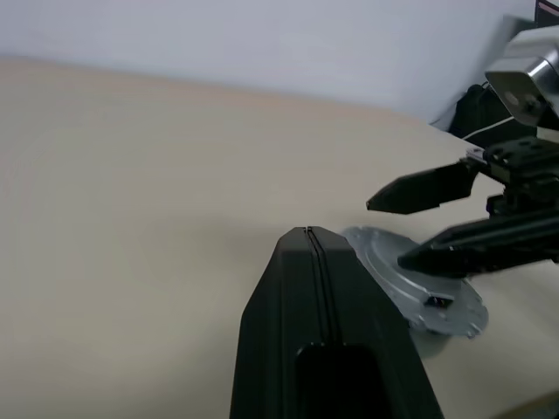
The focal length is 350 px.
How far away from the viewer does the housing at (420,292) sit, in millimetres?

Approximately 164 mm.

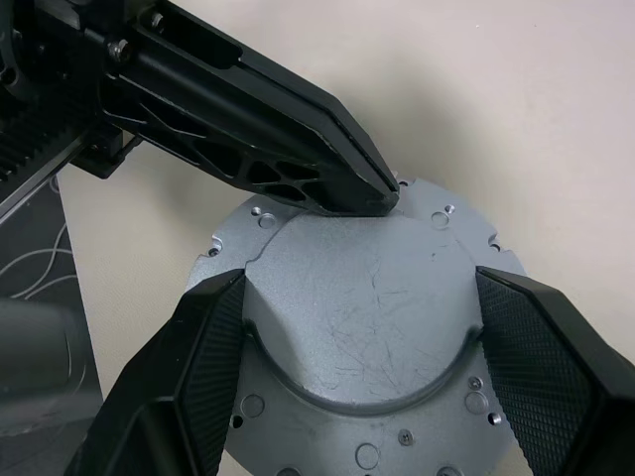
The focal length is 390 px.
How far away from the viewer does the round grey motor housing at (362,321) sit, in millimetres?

Approximately 92 mm.

